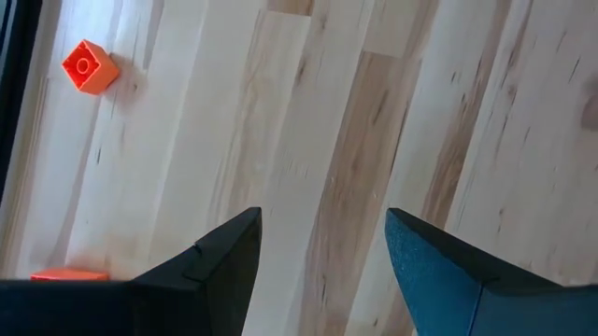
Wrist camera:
Q1. What up/down adjustment of the end effector, in its own frame, centers it on the small orange block at (90, 68) (centimetres)? A rough figure will do. Answer in a sentence.
A1. The gripper's vertical error to the small orange block at (90, 68), expressed in its own frame, is 5cm up.

Q2. what's the forward distance to the small orange block at (90, 68) from the fingertips along the gripper's axis
Report lengths in centimetres. A rough figure will do. Answer in a sentence.
A2. For the fingertips to be even with the small orange block at (90, 68), the arm must advance 17cm.

Q3. Which way to the small orange block at (90, 68) from the tool tip, left or right? Answer in a sentence.
A3. To grasp the small orange block at (90, 68), the jaws have to slide left.

